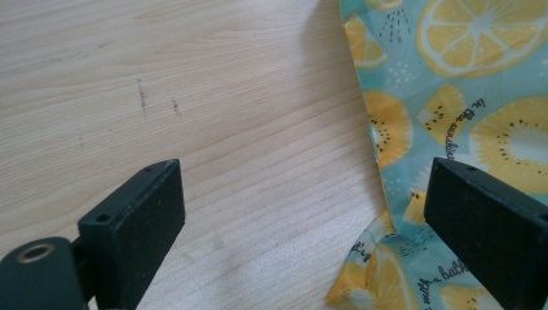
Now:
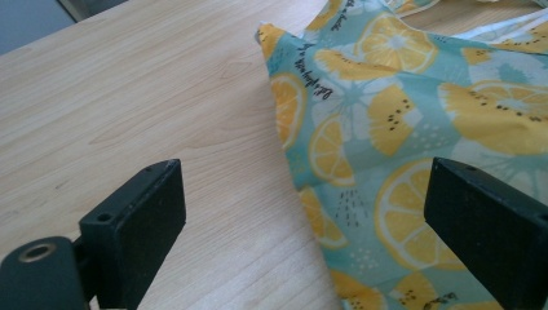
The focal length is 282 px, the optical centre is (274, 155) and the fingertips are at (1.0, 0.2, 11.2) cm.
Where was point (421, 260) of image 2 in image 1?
[457, 66]
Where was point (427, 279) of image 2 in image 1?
[458, 91]
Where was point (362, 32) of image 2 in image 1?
out of view
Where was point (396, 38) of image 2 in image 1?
out of view
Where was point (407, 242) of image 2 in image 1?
[446, 52]
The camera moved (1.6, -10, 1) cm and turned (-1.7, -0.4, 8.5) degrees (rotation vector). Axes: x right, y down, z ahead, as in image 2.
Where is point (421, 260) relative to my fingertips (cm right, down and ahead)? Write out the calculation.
Same point in image 1: (457, 66)
Lens distortion: small
Without the rotation = (457, 66) rotated by (1.7, 0.4, -8.5) degrees = (446, 30)
Disparity in y = 30 − 260 = -230 px
Pixels from centre = 30 − 155 = -125 px
Depth = (focal length × move down − pixels from centre × move ahead) ÷ disparity = (282 × (-10) − (-125) × 1) ÷ (-230) = (-2820 − (-125)) ÷ (-230) = -2695 ÷ (-230) = 11.7 cm
Right of the camera = (x − centre x) × depth ÷ focal length = (421 − 274) × 11.7 ÷ 282 = 6.1 cm
Down from the camera = (y − centre y) × depth ÷ focal length = (260 − 155) × 11.7 ÷ 282 = 4.4 cm
Offset = (right, down, depth) − fingertips = (6.1, 4.4, 11.7) − (1.0, 0.2, 11.2) = (5.1, 4.2, 0.5) cm
Between the fingers? no
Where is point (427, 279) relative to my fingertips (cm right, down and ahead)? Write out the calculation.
Same point in image 1: (458, 91)
Lens distortion: small
Without the rotation = (458, 91) rotated by (1.7, 0.4, -8.5) degrees = (450, 55)
Disparity in y = 55 − 279 = -224 px
Pixels from centre = 55 − 155 = -100 px
Depth = (focal length × move down − pixels from centre × move ahead) ÷ disparity = (282 × (-10) − (-100) × 1) ÷ (-224) = (-2820 − (-100)) ÷ (-224) = -2720 ÷ (-224) = 12.1 cm
Right of the camera = (x − centre x) × depth ÷ focal length = (427 − 274) × 12.1 ÷ 282 = 6.6 cm
Down from the camera = (y − centre y) × depth ÷ focal length = (279 − 155) × 12.1 ÷ 282 = 5.3 cm
Offset = (right, down, depth) − fingertips = (6.6, 5.3, 12.1) − (1.0, 0.2, 11.2) = (5.6, 5.1, 0.9) cm
Between the fingers? no
